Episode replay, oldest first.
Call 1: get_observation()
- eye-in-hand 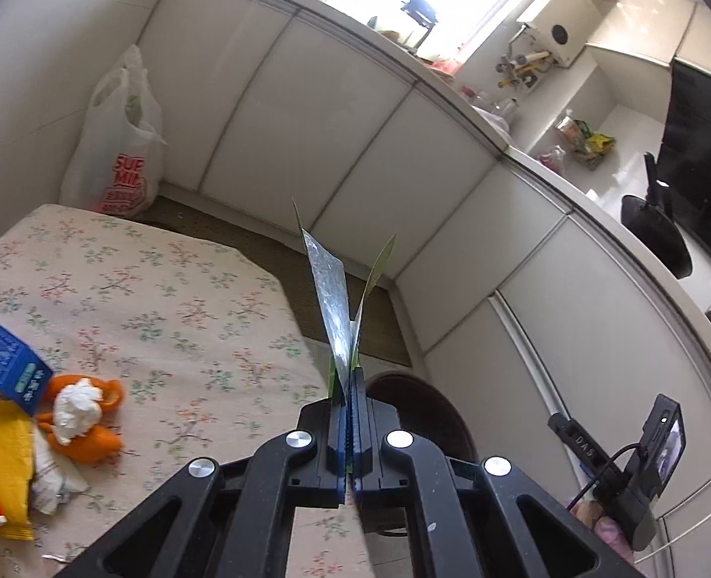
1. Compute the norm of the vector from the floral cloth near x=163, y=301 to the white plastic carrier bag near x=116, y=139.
53.3 cm
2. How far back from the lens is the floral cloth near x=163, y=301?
35.7 cm
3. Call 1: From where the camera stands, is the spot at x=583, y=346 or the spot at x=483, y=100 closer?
the spot at x=583, y=346
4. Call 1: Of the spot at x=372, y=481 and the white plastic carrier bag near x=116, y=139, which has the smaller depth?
the spot at x=372, y=481
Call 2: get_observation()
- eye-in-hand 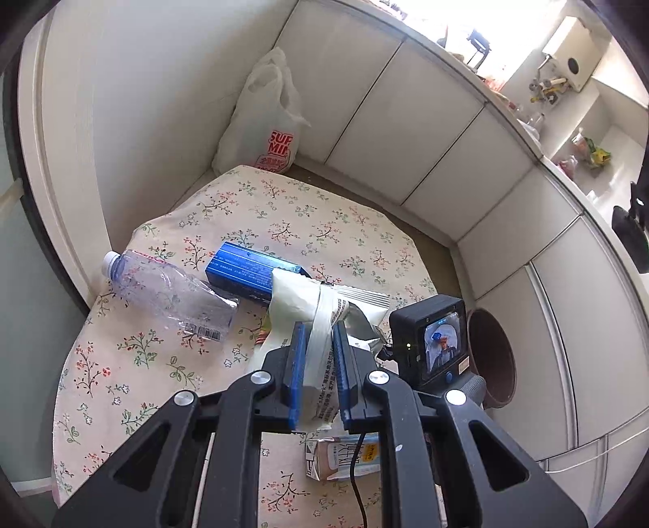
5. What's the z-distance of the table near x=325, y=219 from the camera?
49.5 cm
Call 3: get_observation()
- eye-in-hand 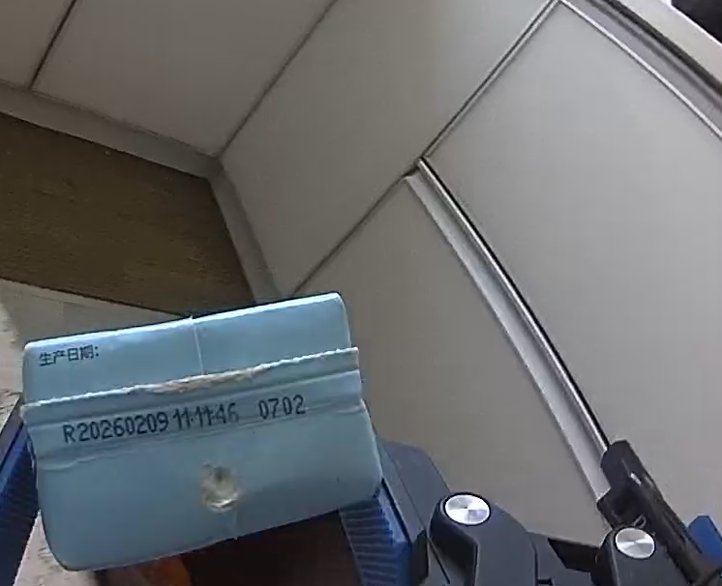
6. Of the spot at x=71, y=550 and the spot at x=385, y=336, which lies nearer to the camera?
the spot at x=71, y=550
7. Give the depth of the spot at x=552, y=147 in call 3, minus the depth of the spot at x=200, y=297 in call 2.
43.2 cm
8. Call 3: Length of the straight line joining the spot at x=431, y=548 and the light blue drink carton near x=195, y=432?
3.9 cm
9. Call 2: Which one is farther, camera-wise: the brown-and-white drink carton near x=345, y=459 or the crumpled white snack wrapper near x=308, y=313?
the brown-and-white drink carton
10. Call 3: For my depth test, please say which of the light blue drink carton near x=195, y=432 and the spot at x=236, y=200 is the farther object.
the spot at x=236, y=200
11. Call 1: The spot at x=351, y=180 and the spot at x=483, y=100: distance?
86.5 cm
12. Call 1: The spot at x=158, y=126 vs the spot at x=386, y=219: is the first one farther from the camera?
no
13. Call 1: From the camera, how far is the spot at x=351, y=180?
95.2 cm
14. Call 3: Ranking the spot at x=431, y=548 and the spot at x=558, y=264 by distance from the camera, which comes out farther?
the spot at x=558, y=264
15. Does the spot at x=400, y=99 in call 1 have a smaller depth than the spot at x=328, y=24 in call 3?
yes
